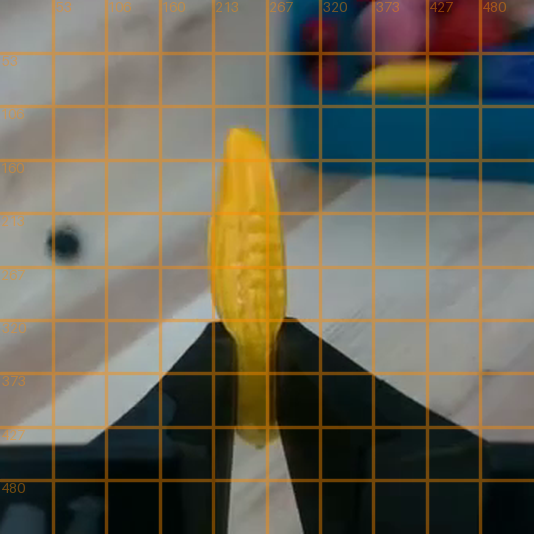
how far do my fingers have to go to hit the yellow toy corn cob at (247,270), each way 0.1 cm left, 1.8 cm up and 0.2 cm back.
